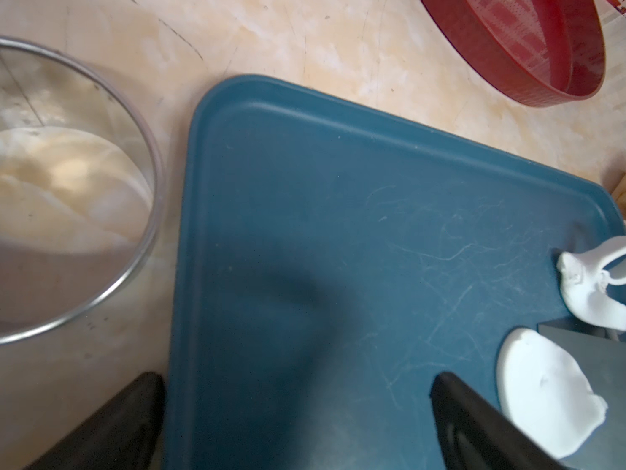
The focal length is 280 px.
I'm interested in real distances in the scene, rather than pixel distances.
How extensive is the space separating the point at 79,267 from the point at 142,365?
3.7 centimetres

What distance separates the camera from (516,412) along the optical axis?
0.162 metres

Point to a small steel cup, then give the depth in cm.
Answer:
(29,88), 7.6 cm

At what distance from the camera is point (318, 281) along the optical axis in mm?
127

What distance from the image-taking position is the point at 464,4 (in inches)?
7.88

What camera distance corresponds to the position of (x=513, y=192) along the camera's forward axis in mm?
218

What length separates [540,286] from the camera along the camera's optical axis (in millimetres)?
208

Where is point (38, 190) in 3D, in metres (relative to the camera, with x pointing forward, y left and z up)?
(0.088, 0.091, 0.014)

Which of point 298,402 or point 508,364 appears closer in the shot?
point 298,402

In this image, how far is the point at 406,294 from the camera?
0.148 metres

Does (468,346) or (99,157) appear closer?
(99,157)

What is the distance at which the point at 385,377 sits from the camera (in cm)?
13.3

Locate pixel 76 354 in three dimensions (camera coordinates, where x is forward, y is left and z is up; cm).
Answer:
(8.5, 7.5, -3.5)

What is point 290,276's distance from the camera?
0.121 metres

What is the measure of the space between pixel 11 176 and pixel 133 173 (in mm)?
35

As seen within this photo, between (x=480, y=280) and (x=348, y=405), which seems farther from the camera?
(x=480, y=280)

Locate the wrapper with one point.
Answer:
[542,399]

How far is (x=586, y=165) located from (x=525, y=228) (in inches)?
6.58

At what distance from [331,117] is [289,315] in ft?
0.312
